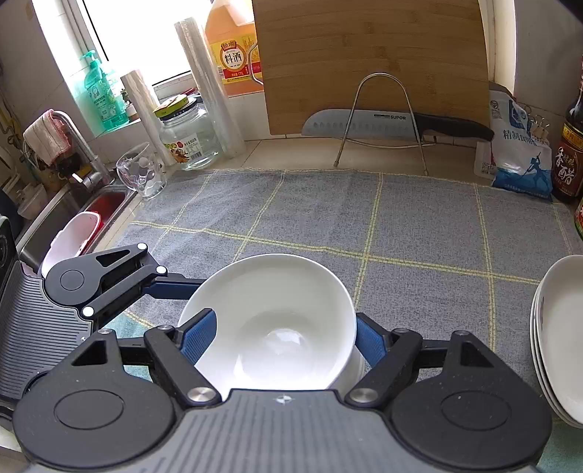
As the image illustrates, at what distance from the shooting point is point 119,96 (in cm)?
62.6

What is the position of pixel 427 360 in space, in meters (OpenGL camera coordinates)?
(0.049, -0.043, -0.082)

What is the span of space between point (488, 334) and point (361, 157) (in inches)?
13.08

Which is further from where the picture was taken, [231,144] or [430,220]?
[231,144]

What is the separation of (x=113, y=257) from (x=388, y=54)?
41.8 centimetres

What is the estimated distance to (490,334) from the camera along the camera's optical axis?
20.6 centimetres

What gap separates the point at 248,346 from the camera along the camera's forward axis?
0.16m

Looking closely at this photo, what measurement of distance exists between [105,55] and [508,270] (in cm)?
111.7

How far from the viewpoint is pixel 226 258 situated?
0.35 metres

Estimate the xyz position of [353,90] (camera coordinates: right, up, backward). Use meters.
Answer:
(0.094, 0.219, -0.365)

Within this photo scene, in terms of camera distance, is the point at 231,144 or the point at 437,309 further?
the point at 231,144

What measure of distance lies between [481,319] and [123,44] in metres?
1.04

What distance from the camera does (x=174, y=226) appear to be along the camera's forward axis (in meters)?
0.42

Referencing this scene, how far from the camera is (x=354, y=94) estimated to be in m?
0.37

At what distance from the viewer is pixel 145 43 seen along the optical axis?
0.57 metres

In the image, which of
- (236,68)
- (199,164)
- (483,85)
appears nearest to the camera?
(483,85)

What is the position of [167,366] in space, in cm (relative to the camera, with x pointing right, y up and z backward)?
(-3.4, -3.6, -6.4)

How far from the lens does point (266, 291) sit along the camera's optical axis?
0.17 meters

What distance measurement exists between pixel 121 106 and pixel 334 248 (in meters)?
0.77

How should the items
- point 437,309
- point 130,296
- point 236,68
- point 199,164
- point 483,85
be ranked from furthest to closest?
point 199,164 > point 236,68 > point 483,85 > point 437,309 > point 130,296

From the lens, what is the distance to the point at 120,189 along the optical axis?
23.87 inches

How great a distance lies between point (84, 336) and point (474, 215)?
41.6 centimetres
